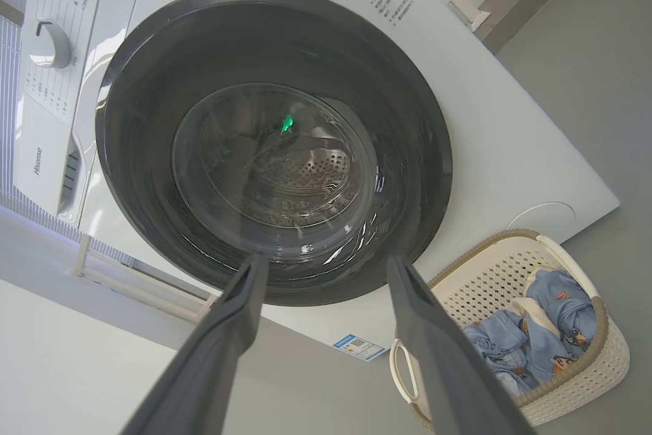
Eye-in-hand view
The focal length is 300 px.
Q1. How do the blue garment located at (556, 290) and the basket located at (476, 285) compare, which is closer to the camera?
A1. The blue garment is closer.

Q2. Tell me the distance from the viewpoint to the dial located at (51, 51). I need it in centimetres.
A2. Roughly 33 cm from the viewpoint.

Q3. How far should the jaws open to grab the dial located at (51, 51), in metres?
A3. My estimate is 0.04 m.

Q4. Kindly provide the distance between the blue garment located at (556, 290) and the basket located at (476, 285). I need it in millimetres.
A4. They're about 120 mm apart.

